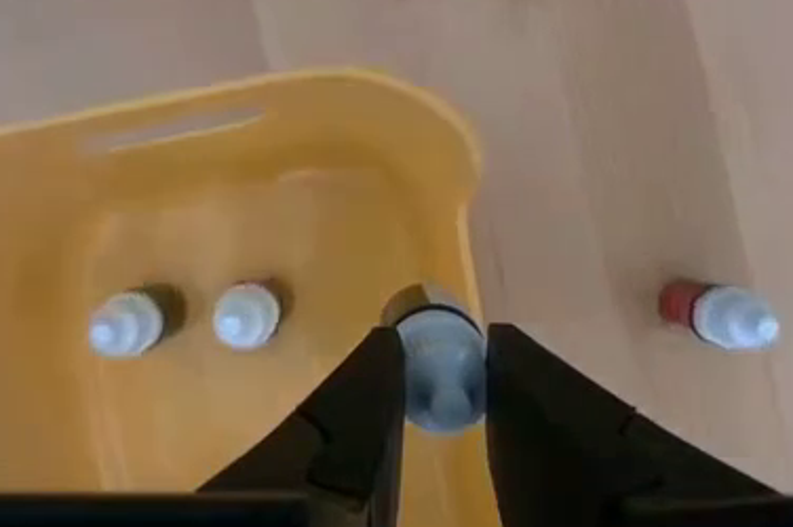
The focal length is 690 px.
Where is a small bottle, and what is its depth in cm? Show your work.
Pixel: (724, 313)
Opposite edges: (710, 343), (729, 285)
Apparent span = sqrt((729 - 710)^2 + (343 - 285)^2) = 61 px
Actual span: about 1.8 cm
Distance = focal length * actual span / apparent span = 690 * 1.8 / 61 = 20.4 cm
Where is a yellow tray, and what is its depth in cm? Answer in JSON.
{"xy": [292, 178], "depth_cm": 22.5}
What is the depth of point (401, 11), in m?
0.228
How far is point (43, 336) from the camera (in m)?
0.213
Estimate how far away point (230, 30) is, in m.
0.226
